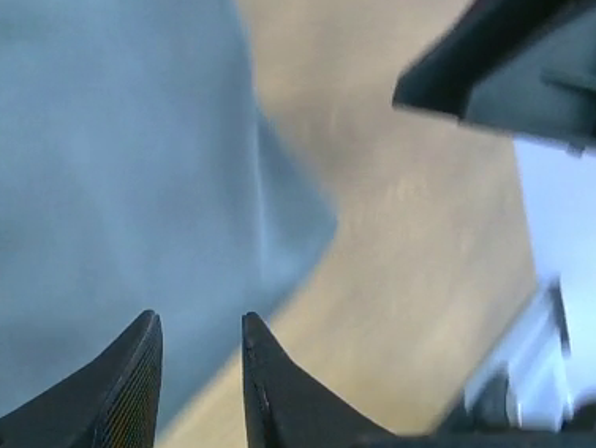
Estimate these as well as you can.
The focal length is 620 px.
What's the 3D distance the point at <566, 377> to the point at <414, 189>? Answer in a sentence.
Answer:
A string stretched from the point at <566, 377> to the point at <414, 189> would measure 460mm.
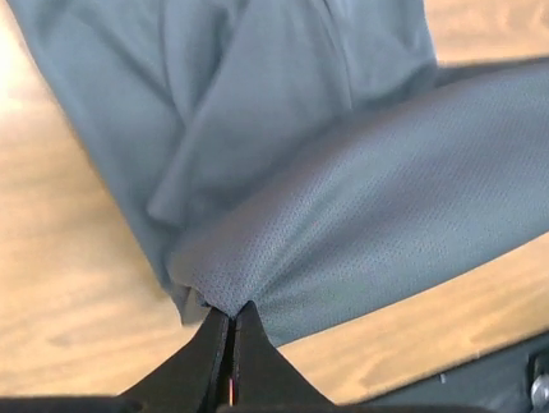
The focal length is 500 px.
What's the 3D distance the point at <119, 127> to the point at <330, 60>? Answer in a sentence.
Answer:
A string stretched from the point at <119, 127> to the point at <330, 60> would measure 131mm.
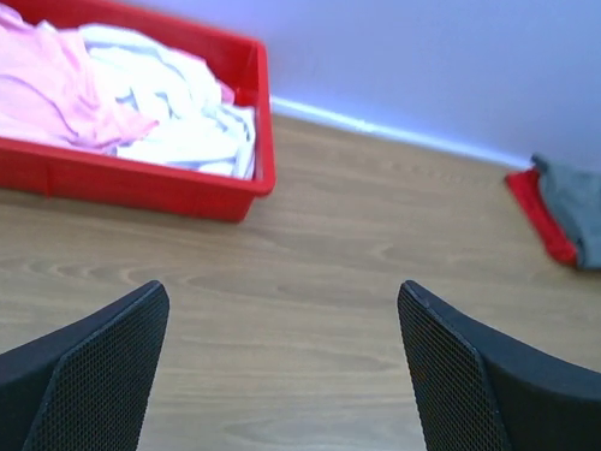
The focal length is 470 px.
What's the 3D distance the point at <600, 75> to the point at <513, 135>? Answer in a sentence.
Answer:
A string stretched from the point at <600, 75> to the point at <513, 135> would measure 152mm.
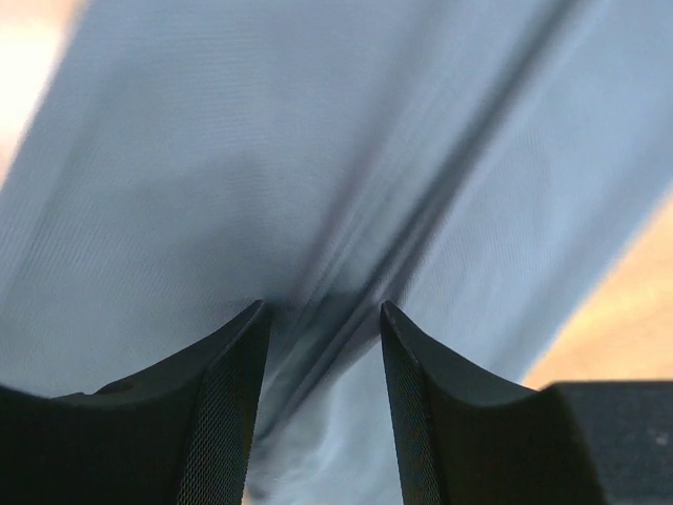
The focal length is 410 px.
What's the 3D distance the point at <493, 186> to the point at <44, 75>? Answer in a sentence.
Answer:
A string stretched from the point at <493, 186> to the point at <44, 75> would measure 144mm.
